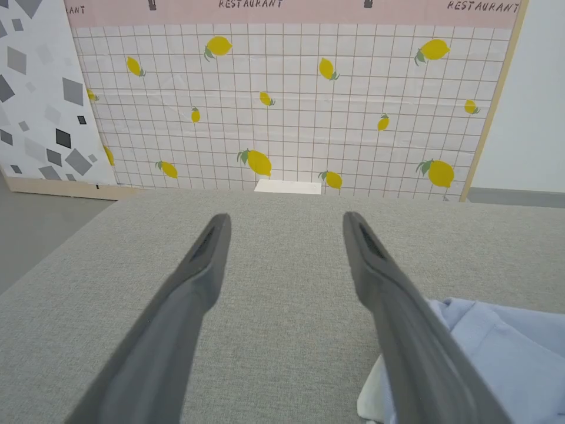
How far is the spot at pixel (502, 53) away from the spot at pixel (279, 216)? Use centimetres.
78
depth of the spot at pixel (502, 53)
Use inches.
28
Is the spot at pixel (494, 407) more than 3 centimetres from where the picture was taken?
yes
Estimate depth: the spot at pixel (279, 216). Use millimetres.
403
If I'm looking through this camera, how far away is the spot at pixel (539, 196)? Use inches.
43
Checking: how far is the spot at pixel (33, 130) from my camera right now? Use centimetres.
101
